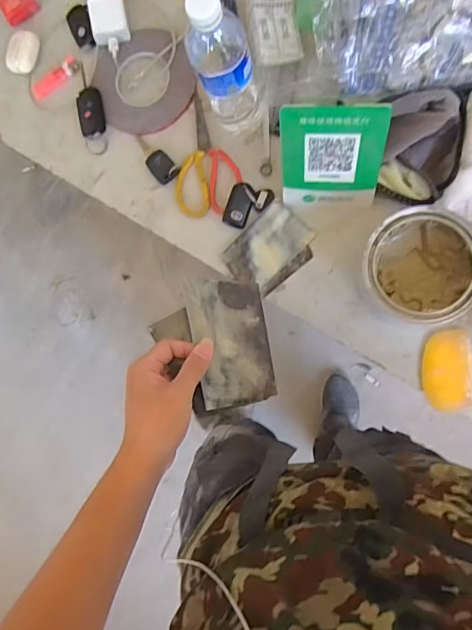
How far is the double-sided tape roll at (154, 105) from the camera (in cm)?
66.4
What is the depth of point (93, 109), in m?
0.662
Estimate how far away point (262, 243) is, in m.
0.623
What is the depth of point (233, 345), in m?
0.461
